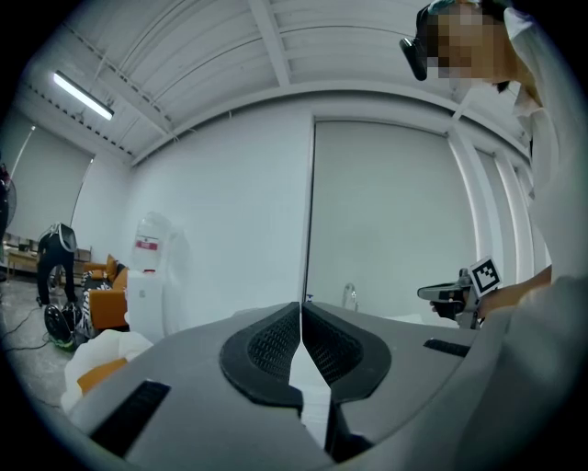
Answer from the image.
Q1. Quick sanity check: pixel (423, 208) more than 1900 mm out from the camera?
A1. no

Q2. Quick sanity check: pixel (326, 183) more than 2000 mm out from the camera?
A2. no

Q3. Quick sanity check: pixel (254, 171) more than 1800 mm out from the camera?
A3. no

